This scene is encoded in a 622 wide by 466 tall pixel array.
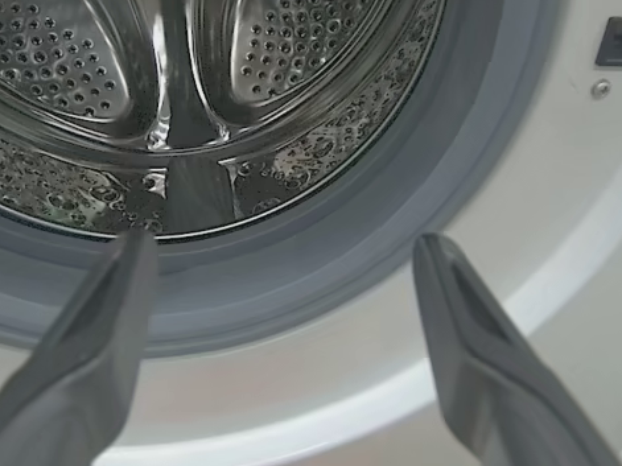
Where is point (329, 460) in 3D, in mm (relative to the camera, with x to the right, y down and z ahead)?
(10, 123, 356)

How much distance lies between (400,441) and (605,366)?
12.0 centimetres

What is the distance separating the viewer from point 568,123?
285 millimetres

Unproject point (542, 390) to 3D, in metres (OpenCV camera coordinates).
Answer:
(0.025, 0.017, 0.073)

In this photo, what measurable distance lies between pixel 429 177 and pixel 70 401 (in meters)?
0.23

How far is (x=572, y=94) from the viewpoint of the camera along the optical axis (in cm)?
27.6

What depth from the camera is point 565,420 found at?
6.9cm

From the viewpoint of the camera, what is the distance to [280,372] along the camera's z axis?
338 mm

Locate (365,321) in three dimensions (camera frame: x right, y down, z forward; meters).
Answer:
(0.027, 0.045, 0.330)

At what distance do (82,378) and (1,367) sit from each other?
0.850 ft

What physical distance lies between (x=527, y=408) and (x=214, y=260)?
26.2 centimetres

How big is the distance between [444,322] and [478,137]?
206 mm

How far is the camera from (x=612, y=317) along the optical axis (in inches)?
13.31

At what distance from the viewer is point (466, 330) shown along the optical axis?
0.265ft

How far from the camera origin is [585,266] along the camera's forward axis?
1.036ft

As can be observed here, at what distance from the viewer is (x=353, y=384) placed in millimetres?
352

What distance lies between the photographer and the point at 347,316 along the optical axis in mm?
326

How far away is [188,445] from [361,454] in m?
0.09
